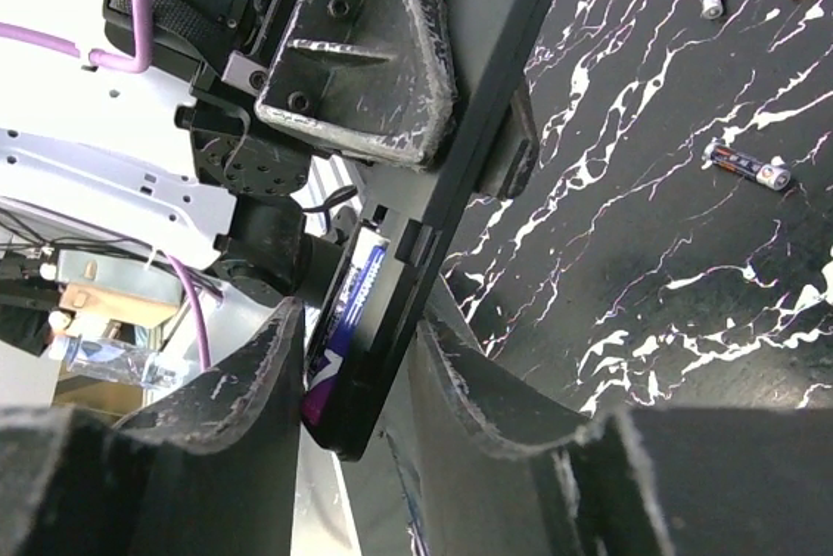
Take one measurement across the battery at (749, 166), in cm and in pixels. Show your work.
Physical size ≈ 4.3 cm
Edge pixels: (706, 147), (787, 183)
Size in pixels = √((787 − 706)² + (183 − 147)²) = 89 px
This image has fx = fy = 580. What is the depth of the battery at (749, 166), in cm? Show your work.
Depth = focal length × physical size ÷ size in pixels = 580 × 4.3 ÷ 89 = 28.0 cm
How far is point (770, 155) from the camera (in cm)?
28.4
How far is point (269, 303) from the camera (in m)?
0.495
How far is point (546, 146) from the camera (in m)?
0.414
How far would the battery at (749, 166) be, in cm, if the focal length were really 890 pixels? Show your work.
Depth = focal length × physical size ÷ size in pixels = 890 × 4.3 ÷ 89 = 43.0 cm
